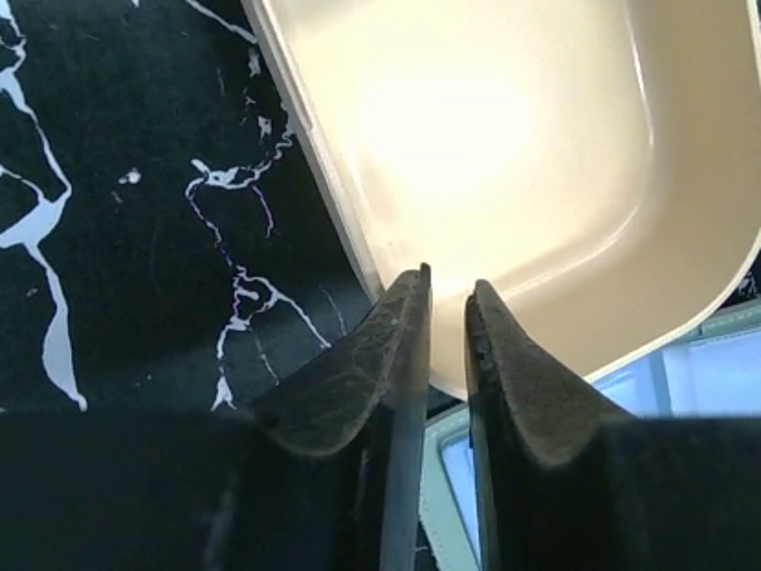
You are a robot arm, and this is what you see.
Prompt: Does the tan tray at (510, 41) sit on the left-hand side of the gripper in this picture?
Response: no

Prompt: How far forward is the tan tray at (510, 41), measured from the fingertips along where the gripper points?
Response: 6.6 centimetres.

